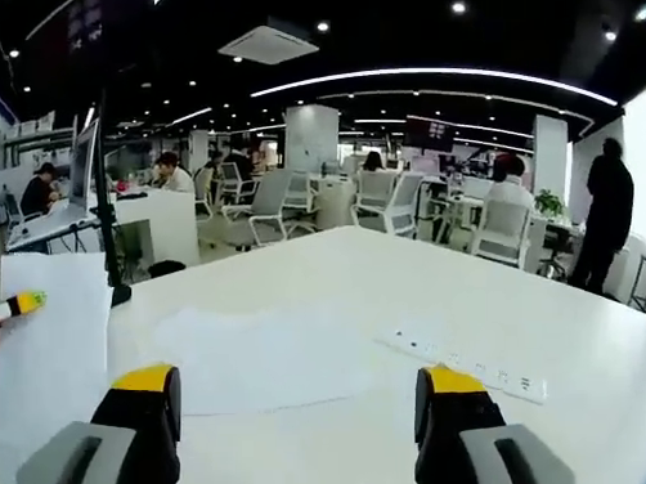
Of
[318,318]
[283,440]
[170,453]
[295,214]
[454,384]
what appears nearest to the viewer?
[170,453]

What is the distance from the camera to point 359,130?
4.863 m

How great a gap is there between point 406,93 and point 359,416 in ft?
18.314

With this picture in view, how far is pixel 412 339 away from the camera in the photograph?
39.4 cm

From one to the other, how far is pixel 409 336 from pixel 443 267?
372 millimetres

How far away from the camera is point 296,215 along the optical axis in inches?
142.56

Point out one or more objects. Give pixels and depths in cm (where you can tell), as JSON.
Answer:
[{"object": "white sheet", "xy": [46, 349]}, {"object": "big white counter", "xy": [402, 283], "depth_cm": 59.4}, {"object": "long white power strip", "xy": [465, 364], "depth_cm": 32.9}]

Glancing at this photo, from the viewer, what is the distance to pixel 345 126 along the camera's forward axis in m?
4.936

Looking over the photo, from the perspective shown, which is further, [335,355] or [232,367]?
[335,355]

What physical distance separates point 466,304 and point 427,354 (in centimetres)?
21.1

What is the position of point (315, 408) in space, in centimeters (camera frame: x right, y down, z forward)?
(-0.4, 18.4, 26.0)

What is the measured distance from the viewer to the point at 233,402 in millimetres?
254

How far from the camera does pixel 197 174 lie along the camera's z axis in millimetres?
2899

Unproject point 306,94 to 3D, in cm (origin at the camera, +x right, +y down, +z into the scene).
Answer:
(-26.2, -292.6, 480.6)

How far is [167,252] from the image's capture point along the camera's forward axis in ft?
6.041

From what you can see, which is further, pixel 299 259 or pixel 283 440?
pixel 299 259

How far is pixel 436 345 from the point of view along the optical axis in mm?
377

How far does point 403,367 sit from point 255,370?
0.199 metres
